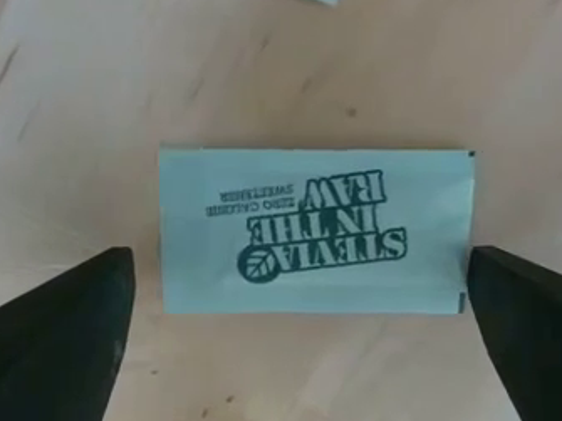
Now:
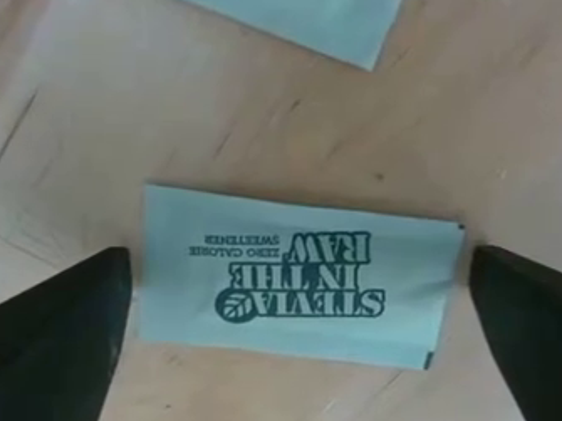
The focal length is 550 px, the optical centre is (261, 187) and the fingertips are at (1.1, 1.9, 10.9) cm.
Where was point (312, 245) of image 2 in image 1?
[327, 189]
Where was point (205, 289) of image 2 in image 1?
[226, 250]
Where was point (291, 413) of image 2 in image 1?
[283, 374]
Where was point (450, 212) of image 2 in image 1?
[441, 142]
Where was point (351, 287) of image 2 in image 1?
[371, 229]
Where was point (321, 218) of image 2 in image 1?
[332, 161]
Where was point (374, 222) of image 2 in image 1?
[385, 159]
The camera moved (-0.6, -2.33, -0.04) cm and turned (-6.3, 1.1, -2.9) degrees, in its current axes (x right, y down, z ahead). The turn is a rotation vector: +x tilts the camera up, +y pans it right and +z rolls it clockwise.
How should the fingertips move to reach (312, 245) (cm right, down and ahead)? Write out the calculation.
In image 1: (327, 189)
Lens distortion: small
Corrected for the turn = (327, 189) rotated by (6.3, -1.1, 2.9) degrees = (318, 131)
Parallax in y = 131 - 245 = -114 px
Pixels from centre = 131 - 187 = -56 px
Depth = (focal length · move down - pixels from centre · move ahead) / parallax = (550 · (-2.33) - (-56) · (-0.04)) / (-114) = (-1281.5 - 2.24) / (-114) = -1283.74 / (-114) = 11.3 cm
Right of the camera = (x - centre x) · depth / focal length = (312 - 261) · 11.3 / 550 = 1.0 cm
Down from the camera = (y - centre y) · depth / focal length = (245 - 187) · 11.3 / 550 = 1.2 cm
From the fingertips = (right, down, depth) - fingertips = (1.0, 1.2, 11.3) - (1.1, 1.9, 10.9) = (-0.1, -0.7, 0.4) cm
Would closing now pinch that exact spot? maybe
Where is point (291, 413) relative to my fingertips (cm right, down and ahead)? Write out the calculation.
In image 1: (283, 374)
Lens distortion: small
Corrected for the turn = (283, 374) rotated by (6.3, -1.1, 2.9) degrees = (264, 309)
Parallax in y = 309 - 413 = -104 px
Pixels from centre = 309 - 187 = 122 px
Depth = (focal length · move down - pixels from centre · move ahead) / parallax = (550 · (-2.33) - 122 · (-0.04)) / (-104) = (-1281.5 - (-4.88)) / (-104) = -1276.62 / (-104) = 12.3 cm
Right of the camera = (x - centre x) · depth / focal length = (291 - 261) · 12.3 / 550 = 0.7 cm
Down from the camera = (y - centre y) · depth / focal length = (413 - 187) · 12.3 / 550 = 5.1 cm
From the fingertips = (right, down, depth) - fingertips = (0.7, 5.1, 12.3) - (1.1, 1.9, 10.9) = (-0.4, 3.2, 1.4) cm
Would closing now pinch that exact spot? no
